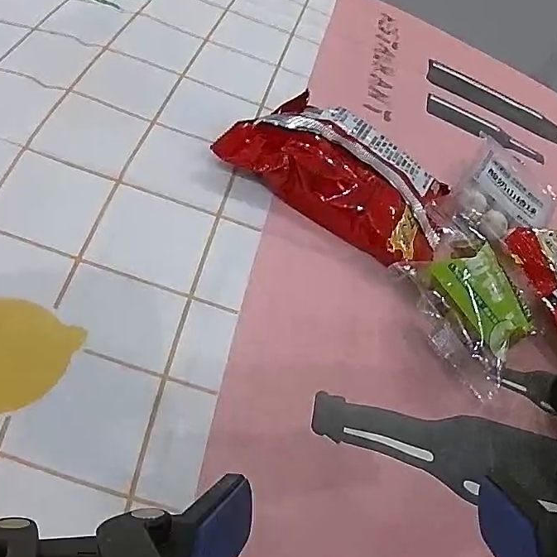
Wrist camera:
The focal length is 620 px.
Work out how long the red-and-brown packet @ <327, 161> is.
Approx. 106 millimeters.
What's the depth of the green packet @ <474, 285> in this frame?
Approx. 254 millimeters.
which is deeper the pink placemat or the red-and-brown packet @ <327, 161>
The red-and-brown packet.
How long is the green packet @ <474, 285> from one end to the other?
Approx. 45 millimeters.
